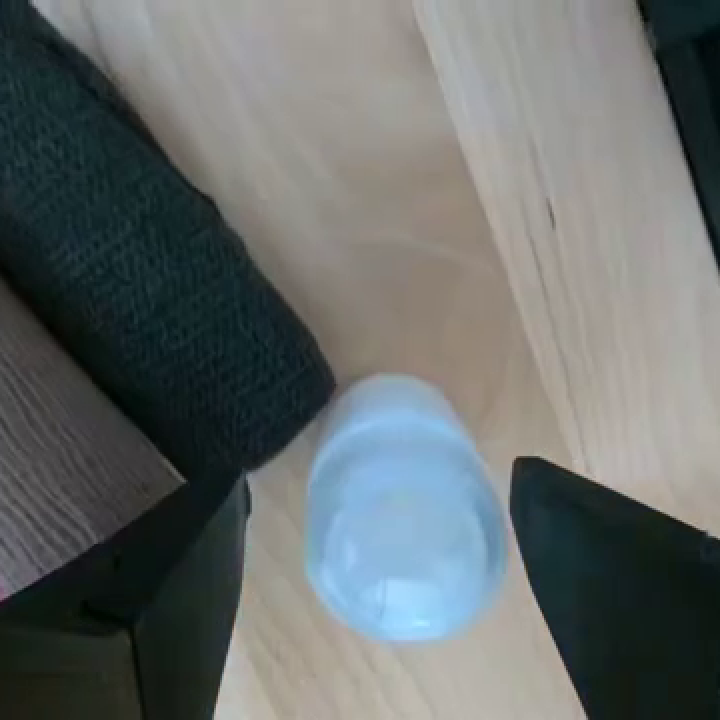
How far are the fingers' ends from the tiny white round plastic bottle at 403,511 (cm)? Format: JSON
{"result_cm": 0.7}
